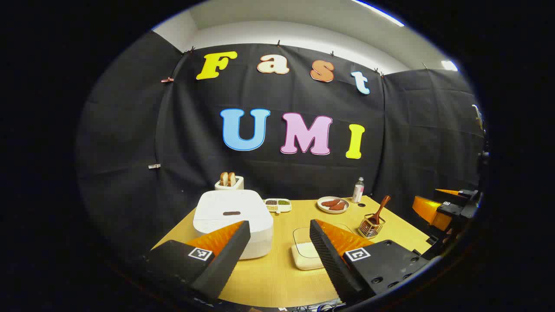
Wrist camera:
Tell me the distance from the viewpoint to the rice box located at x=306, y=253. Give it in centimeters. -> 37.7 centimeters
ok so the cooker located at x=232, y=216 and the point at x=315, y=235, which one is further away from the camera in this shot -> The cooker located at x=232, y=216
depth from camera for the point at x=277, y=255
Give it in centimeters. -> 38.8 centimeters
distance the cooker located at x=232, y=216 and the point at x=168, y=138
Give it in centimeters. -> 88.7 centimeters
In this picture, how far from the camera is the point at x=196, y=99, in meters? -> 0.819 meters
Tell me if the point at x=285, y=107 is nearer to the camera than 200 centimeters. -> Yes
